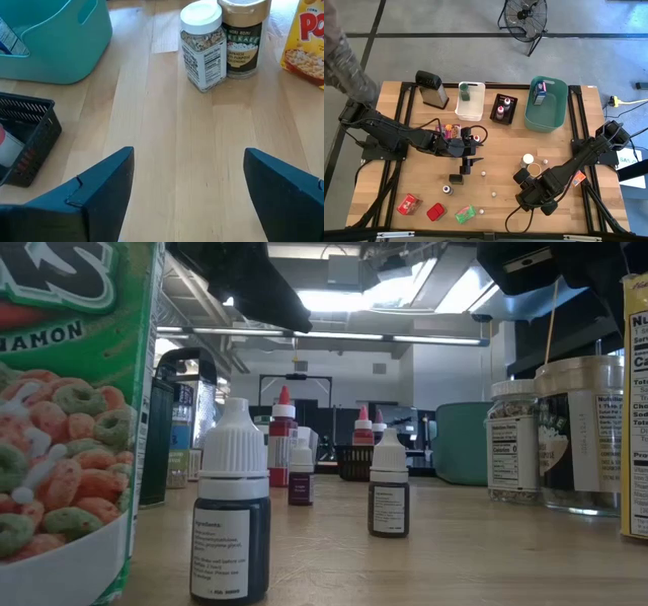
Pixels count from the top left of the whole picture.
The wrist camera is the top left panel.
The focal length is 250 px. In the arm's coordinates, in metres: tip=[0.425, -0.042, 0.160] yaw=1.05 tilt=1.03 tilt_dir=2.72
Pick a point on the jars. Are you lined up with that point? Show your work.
Jars: pixel (225, 32)
Spot straight below the gripper: (203, 240)
Offset right in the image ≈ 0.047 m
Offset up in the image ≈ 0.198 m
Image right, in the arm's axes = (cos(yaw), sin(yaw)) = (cos(1.05), sin(1.05)) = (0.498, 0.867)
Image up, in the arm's axes = (-sin(yaw), cos(yaw)) = (-0.867, 0.498)
Move = offset right × image right + offset up × image up = 0.047 × (0.498, 0.867) + 0.198 × (-0.867, 0.498) = (-0.148, 0.139) m
Goal = tip + move = (0.425, -0.042) + (-0.148, 0.139) = (0.277, 0.097) m
Length of the move = √((-0.148)² + 0.139²) = 0.203 m
Lined up (within 0.02 m)? 0.203 ≥ 0.02, so no
